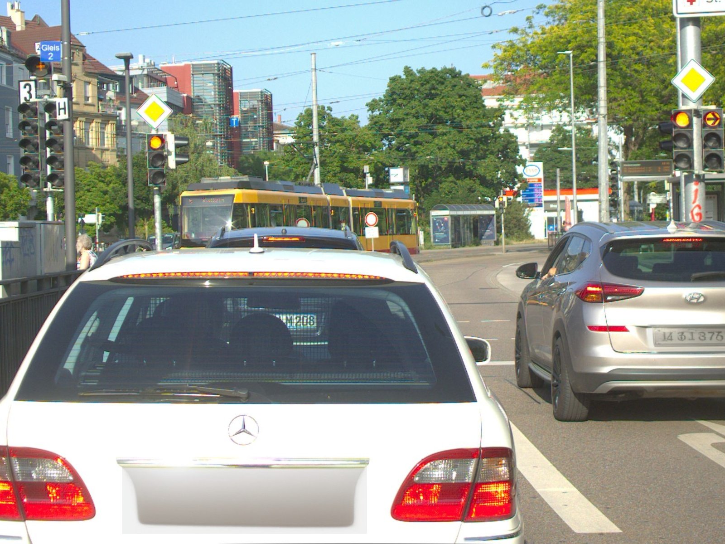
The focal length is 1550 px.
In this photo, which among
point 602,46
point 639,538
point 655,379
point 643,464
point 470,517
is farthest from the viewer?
point 602,46

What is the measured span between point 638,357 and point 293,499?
25.5 feet

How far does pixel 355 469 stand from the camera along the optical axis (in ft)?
14.5

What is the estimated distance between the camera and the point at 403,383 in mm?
4548

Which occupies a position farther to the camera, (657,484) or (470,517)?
(657,484)

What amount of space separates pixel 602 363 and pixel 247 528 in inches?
303

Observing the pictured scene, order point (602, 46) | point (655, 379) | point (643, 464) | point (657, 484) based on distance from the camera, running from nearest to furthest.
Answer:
point (657, 484)
point (643, 464)
point (655, 379)
point (602, 46)

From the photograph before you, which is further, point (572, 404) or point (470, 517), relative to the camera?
point (572, 404)

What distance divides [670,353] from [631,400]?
0.81m

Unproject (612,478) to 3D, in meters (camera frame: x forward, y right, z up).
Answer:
(9.93, 1.59, -1.31)

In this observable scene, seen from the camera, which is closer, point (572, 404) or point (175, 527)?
point (175, 527)

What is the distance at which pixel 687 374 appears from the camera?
1184cm

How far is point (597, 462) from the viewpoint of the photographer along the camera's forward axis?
35.1 ft

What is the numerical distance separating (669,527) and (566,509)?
68 centimetres

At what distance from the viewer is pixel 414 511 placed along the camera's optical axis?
4.42m

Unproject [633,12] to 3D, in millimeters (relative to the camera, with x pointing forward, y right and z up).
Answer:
(70165, 12224, 11615)

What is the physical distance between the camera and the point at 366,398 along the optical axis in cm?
452

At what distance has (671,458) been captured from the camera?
35.7 feet

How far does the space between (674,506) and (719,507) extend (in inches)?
9.9

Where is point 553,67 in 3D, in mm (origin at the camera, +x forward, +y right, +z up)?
(71741, 8791, 9363)

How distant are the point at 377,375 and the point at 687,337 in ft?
25.5

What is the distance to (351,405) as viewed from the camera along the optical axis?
442 cm

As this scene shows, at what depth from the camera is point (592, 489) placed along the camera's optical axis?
9522 millimetres
